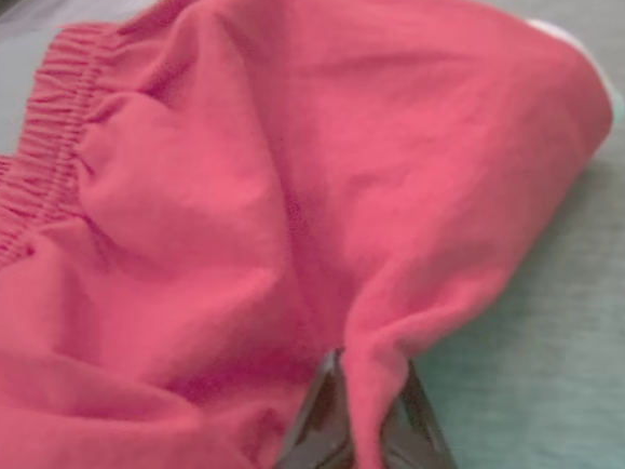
Operator: Need to know the nearer one: point (130, 324) or point (401, 362).
Robot: Point (401, 362), I think.
Operator: Please compute the straight-line distance between point (484, 173) and point (395, 29). Report lengths in cm.
Robot: Around 3.7 centimeters, point to point.
Operator: Estimate the distance between the camera and point (505, 425). Report lengths in cm.
Robot: I'd estimate 8.8 centimeters.
